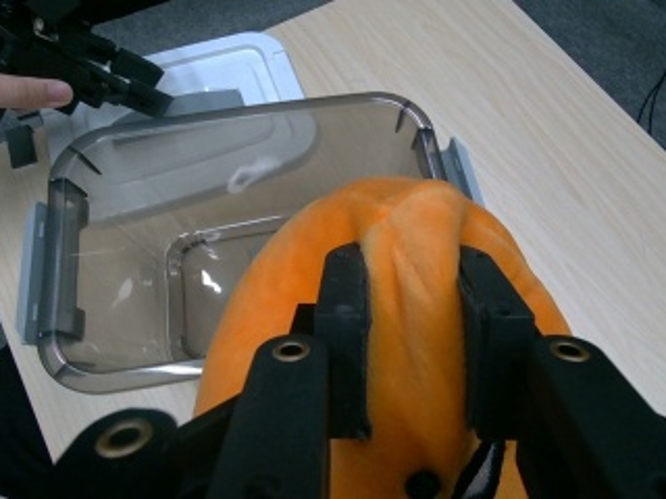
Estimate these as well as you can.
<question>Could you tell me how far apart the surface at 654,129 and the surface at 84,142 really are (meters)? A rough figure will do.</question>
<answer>1.42 m</answer>
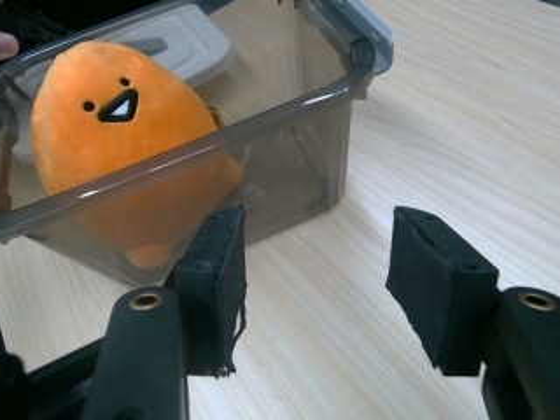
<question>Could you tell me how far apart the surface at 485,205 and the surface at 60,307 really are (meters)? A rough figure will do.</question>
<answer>0.33 m</answer>
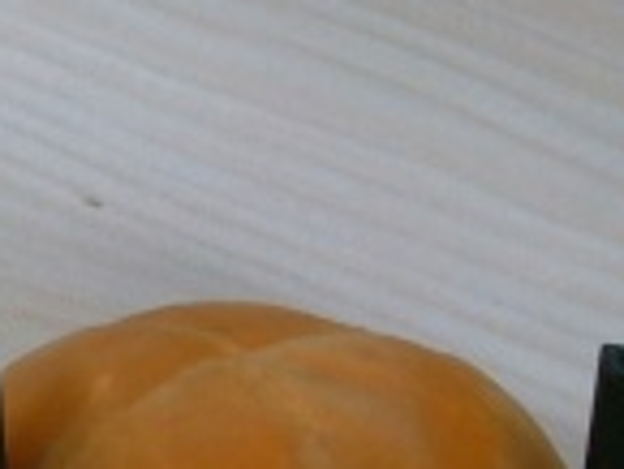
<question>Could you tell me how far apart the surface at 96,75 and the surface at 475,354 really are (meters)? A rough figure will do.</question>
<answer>0.12 m</answer>
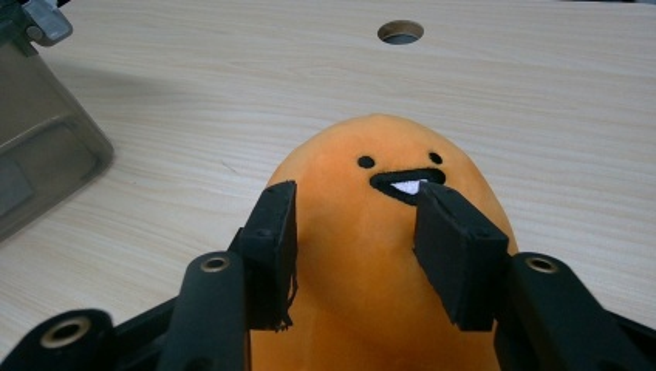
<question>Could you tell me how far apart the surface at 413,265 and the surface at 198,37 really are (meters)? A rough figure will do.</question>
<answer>0.42 m</answer>
